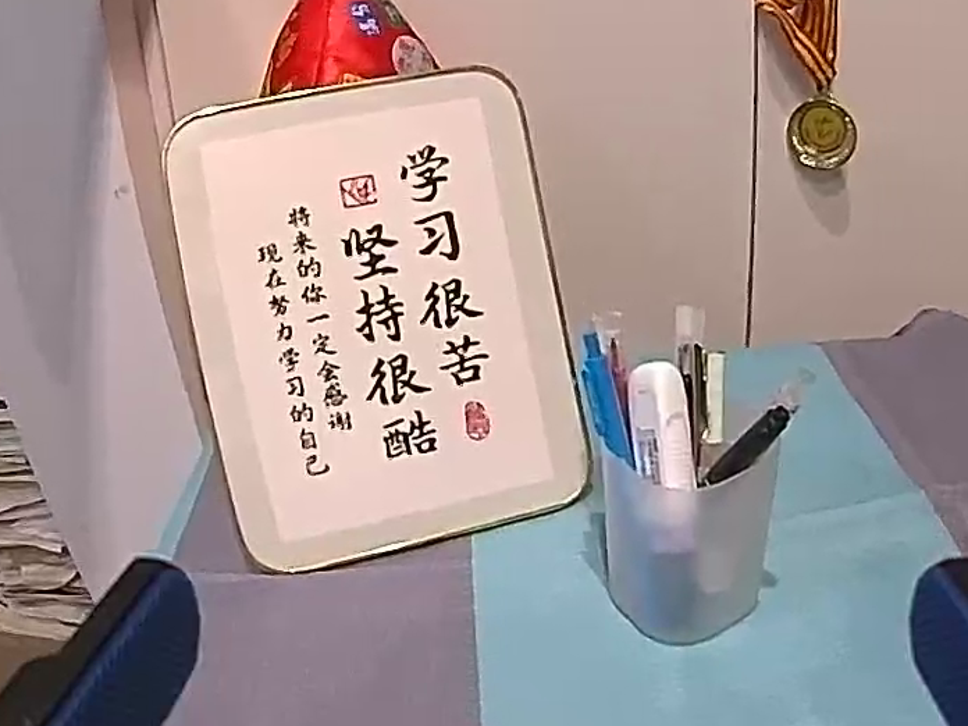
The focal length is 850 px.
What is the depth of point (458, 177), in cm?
44.2
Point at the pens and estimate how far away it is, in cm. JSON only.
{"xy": [673, 404], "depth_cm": 35.1}
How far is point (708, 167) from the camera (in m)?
0.746
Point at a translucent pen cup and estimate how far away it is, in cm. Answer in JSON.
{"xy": [687, 543], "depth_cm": 34.3}
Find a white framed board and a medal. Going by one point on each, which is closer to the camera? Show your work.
White framed board: pixel (374, 320), depth ≈ 42.9 cm
Medal: pixel (822, 132), depth ≈ 71.6 cm
Depths: 42.9 < 71.6
Answer: white framed board
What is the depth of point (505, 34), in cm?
68.5
